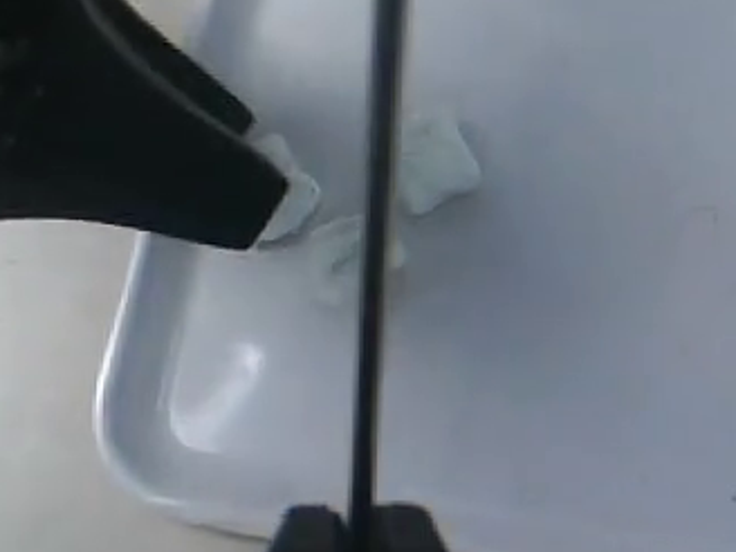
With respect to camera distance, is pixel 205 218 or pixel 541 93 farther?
pixel 541 93

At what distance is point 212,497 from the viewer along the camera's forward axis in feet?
0.985

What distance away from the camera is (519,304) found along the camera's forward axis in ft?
0.973

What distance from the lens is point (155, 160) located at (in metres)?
0.240

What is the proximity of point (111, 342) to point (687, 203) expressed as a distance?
166 millimetres

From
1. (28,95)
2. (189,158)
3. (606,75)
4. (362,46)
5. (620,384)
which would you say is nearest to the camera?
(28,95)

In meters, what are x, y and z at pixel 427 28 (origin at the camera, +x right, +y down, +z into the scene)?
(0.018, -0.074, 0.332)

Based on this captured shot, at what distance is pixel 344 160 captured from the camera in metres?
0.326

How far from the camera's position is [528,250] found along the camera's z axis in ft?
0.987

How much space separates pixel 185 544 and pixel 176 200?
106mm

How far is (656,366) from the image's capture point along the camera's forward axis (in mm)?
282

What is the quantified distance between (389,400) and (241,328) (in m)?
0.050

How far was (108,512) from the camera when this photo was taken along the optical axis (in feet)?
1.023

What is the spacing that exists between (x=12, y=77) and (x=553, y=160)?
15.2 cm

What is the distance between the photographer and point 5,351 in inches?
13.30

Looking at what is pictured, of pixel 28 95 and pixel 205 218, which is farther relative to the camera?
pixel 205 218

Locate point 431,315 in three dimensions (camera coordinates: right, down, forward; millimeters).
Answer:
(18, 11, 303)

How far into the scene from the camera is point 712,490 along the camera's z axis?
0.269 m

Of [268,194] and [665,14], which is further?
[665,14]

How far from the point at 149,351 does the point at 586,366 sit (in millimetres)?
125

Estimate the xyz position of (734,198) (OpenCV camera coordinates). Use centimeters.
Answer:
(9.5, -2.0, 29.0)

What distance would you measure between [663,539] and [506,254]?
8.5 centimetres

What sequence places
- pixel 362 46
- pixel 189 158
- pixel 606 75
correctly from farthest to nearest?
pixel 362 46 > pixel 606 75 > pixel 189 158
